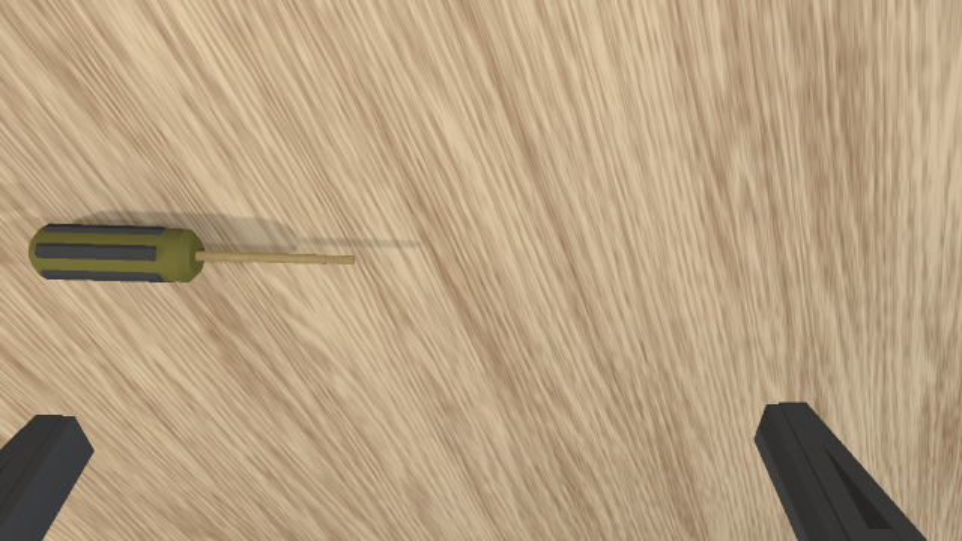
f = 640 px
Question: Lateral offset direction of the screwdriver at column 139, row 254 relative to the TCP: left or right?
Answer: left

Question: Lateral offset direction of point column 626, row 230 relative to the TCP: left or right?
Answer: right

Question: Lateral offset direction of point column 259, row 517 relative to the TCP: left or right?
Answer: left

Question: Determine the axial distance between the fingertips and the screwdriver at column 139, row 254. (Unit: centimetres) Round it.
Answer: 11cm

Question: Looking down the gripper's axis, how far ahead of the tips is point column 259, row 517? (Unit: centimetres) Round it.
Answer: 13cm

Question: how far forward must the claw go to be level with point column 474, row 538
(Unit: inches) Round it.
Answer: 5in

